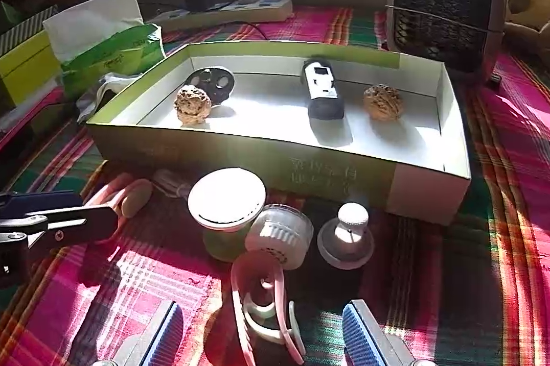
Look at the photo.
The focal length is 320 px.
Input: From the camera's own point of view, is the shallow green-and-white box at [408, 165] toward its left or right? Return JSON.
Output: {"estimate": "right"}
Input: Is the pixel column number of the shallow green-and-white box at [408, 165] higher than that of the image's centre column? Return JSON.
Output: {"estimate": "yes"}
